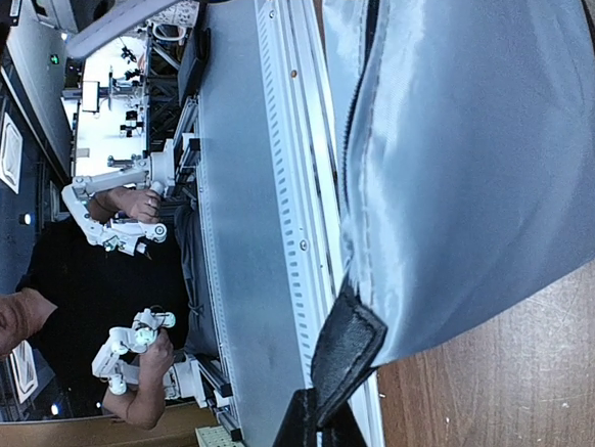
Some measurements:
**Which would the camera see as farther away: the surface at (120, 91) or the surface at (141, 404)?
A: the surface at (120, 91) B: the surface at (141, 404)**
A

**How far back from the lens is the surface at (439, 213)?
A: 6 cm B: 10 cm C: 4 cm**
A

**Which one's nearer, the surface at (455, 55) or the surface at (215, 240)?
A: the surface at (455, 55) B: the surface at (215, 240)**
A

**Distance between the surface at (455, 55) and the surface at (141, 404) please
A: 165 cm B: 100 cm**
B

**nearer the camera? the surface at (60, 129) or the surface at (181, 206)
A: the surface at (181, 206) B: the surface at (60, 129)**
A

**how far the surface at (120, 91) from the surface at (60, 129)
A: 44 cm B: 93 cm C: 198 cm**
B

